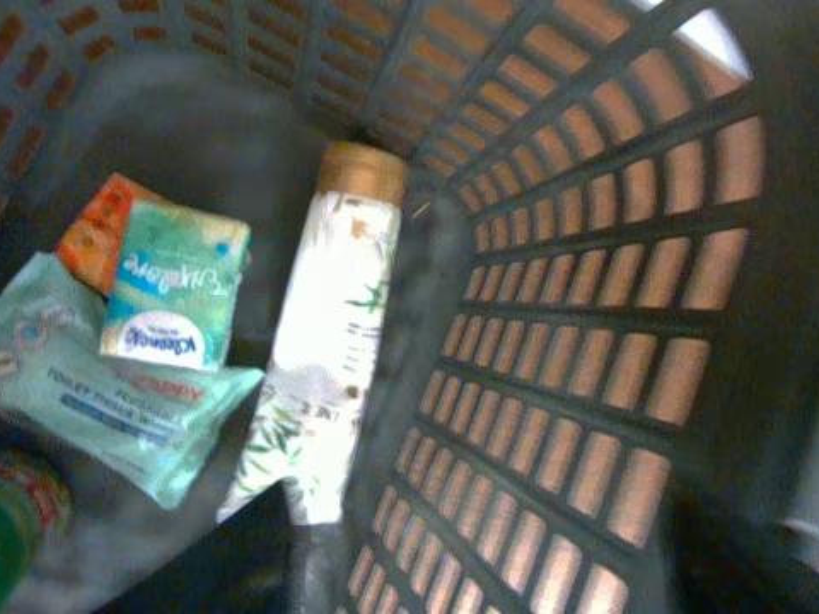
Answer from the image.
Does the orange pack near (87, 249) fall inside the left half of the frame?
Yes.
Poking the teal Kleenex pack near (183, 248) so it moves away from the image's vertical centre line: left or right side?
Right.
